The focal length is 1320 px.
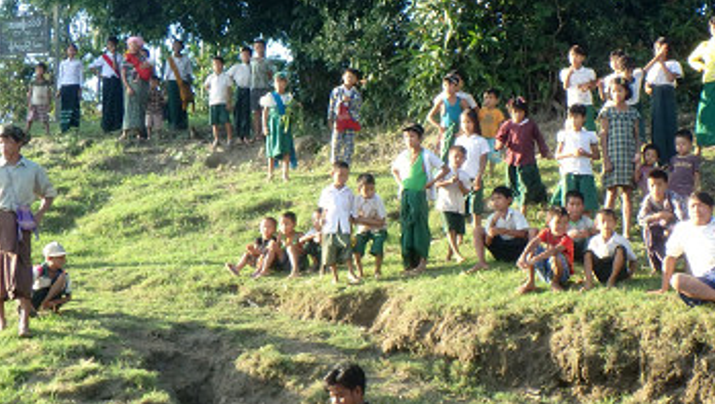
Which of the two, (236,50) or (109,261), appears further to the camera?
(236,50)

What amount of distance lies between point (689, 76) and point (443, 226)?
5.91m

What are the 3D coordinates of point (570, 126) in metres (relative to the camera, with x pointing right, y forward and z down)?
(2.29, 14.10, -0.82)

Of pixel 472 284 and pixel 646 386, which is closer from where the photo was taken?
pixel 646 386

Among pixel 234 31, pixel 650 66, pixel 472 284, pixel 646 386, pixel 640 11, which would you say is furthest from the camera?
pixel 234 31

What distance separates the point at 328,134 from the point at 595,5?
503 centimetres

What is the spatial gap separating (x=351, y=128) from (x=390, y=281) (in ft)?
15.0

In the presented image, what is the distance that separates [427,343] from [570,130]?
3.23m

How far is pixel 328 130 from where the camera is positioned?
2205cm

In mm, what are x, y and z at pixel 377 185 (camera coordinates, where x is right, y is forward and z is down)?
(280, 17951, -224)

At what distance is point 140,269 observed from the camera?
15652 mm

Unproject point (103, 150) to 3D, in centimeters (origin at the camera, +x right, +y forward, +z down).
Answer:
(-426, 2222, -86)

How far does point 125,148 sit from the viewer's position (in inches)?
874

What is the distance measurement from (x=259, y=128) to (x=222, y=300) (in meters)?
7.68

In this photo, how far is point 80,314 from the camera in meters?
13.3

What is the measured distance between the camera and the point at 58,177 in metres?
21.1

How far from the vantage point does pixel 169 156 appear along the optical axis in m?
21.7

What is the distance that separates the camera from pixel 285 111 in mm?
18737

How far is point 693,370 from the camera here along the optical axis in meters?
10.9

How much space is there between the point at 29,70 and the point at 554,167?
78.1ft

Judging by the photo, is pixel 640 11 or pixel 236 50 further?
pixel 236 50

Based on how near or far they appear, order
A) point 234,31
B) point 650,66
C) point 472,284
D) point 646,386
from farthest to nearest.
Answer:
point 234,31 > point 650,66 > point 472,284 > point 646,386

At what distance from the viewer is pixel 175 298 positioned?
1436 cm
